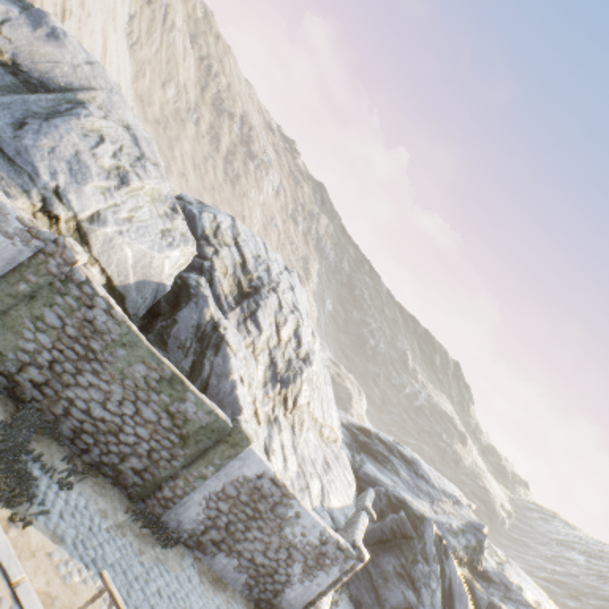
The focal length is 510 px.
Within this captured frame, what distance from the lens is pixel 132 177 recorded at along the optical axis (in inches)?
625

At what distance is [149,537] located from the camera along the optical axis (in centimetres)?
1386

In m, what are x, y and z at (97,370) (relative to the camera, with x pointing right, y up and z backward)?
(-4.79, -1.51, -13.12)

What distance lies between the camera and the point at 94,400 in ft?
43.7

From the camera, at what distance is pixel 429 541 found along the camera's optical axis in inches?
996

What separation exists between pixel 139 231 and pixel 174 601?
9527mm

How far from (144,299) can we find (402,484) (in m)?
22.2

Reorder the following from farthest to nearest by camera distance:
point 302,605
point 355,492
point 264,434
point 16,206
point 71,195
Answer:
point 355,492, point 264,434, point 302,605, point 71,195, point 16,206

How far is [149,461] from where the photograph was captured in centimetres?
1405

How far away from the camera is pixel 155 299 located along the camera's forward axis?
54.7 feet

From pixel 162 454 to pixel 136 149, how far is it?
1001 centimetres

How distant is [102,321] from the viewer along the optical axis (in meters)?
12.8

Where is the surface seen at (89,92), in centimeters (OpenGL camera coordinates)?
(-668, 680, -1680)

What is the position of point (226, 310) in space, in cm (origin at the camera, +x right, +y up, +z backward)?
(-283, -16, -2033)

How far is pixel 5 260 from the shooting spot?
12060 millimetres

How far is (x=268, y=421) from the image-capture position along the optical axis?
2062cm

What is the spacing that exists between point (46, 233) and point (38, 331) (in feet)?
7.36

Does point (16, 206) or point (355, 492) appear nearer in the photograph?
point (16, 206)

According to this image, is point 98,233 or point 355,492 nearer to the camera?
point 98,233

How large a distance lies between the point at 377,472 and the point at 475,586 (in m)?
8.69

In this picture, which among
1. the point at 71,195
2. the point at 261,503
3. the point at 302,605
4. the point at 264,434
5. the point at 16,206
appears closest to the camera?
the point at 16,206

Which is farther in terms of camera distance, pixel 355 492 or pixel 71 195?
pixel 355 492

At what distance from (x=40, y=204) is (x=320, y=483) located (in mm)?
15299
